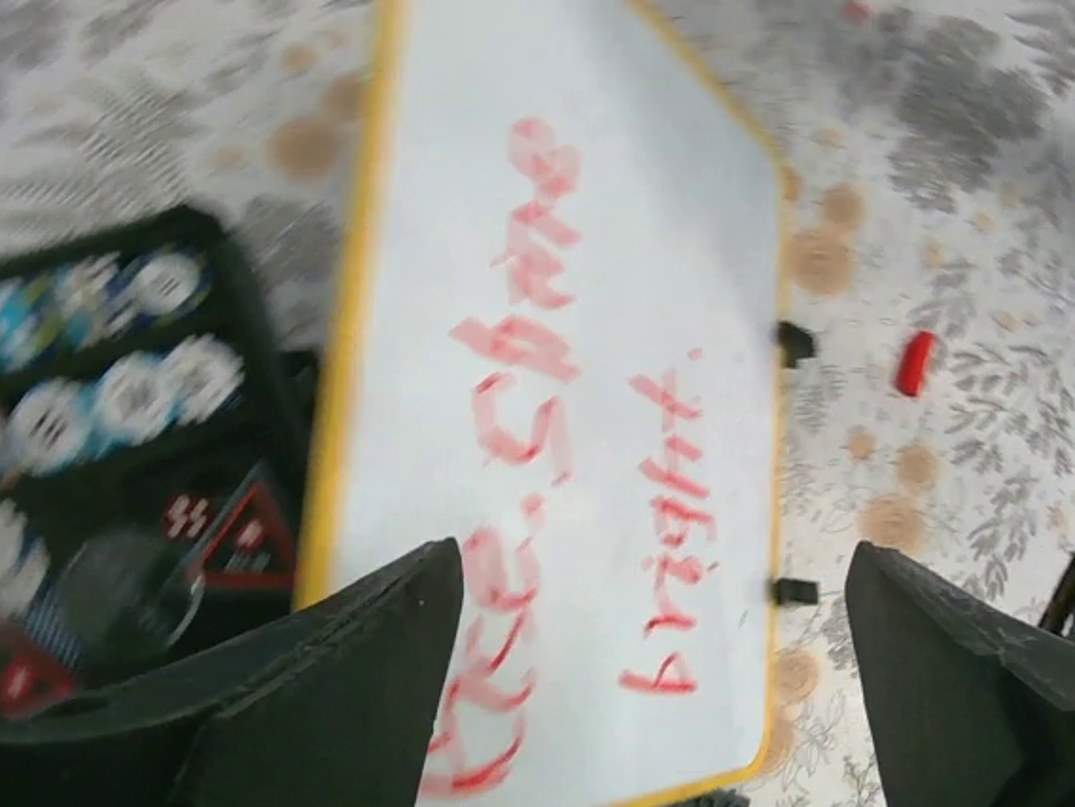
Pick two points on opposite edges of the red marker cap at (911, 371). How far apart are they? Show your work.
Real size ~ 4.1 cm
Opposite edges: (906, 394), (922, 331)
Apparent size = sqrt((922 - 906)**2 + (394 - 331)**2) = 65 px
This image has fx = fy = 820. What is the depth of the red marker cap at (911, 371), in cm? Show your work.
Distance = focal length * real size / apparent size = 820 * 4.1 / 65 = 51.7 cm
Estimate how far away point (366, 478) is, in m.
0.231
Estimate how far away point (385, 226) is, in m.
0.240
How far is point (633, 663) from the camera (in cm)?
33.4
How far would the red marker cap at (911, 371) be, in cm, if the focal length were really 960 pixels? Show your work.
Distance = focal length * real size / apparent size = 960 * 4.1 / 65 = 60.6 cm
